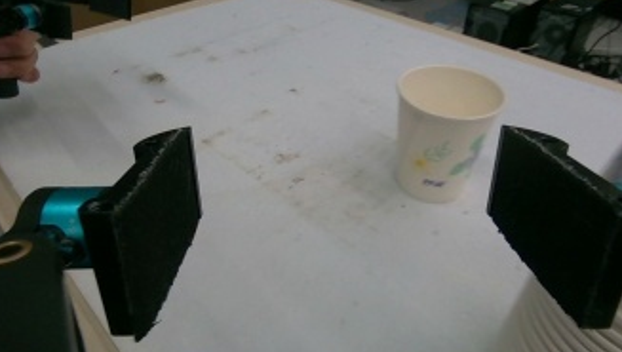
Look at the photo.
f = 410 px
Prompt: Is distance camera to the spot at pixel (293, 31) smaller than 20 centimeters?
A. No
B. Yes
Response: A. No

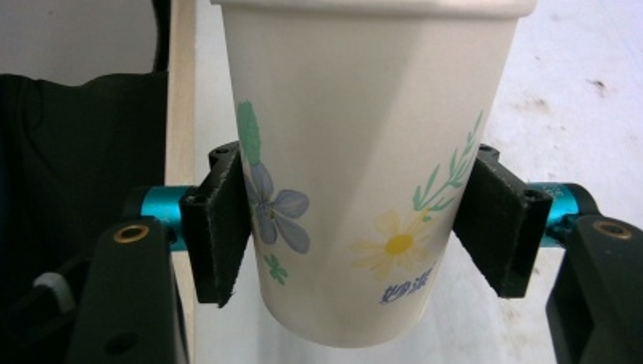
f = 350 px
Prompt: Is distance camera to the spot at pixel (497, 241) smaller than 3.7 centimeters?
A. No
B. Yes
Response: A. No

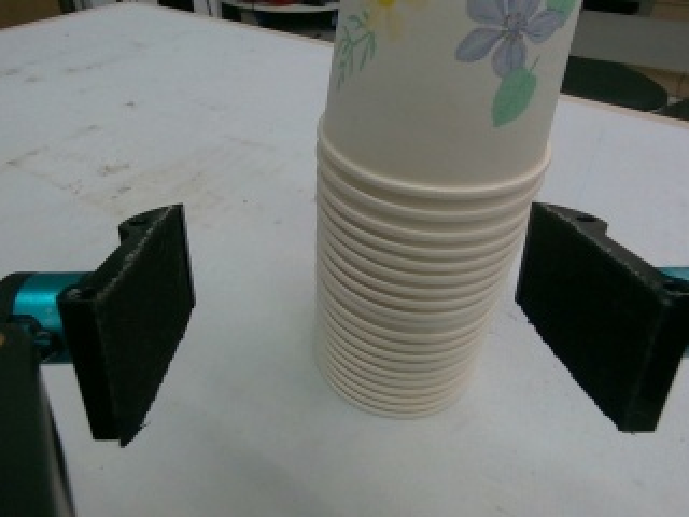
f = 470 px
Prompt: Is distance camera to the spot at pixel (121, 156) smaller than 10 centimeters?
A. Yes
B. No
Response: B. No

